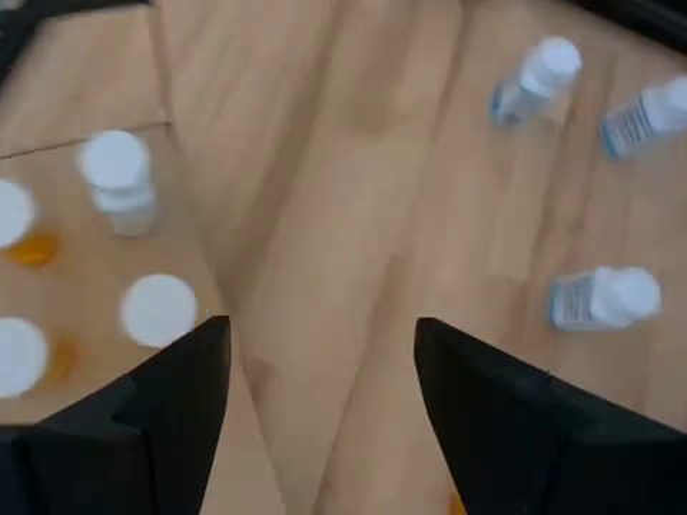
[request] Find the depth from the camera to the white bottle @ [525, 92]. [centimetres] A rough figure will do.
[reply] 44 centimetres or so.
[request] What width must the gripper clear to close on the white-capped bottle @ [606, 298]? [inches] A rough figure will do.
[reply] Probably around 2 inches.
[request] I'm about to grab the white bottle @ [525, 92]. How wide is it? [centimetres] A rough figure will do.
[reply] 4 centimetres
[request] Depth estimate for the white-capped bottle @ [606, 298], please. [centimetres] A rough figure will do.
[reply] Around 38 centimetres.
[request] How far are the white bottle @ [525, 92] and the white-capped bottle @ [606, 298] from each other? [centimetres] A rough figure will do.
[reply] Straight line: 20 centimetres.
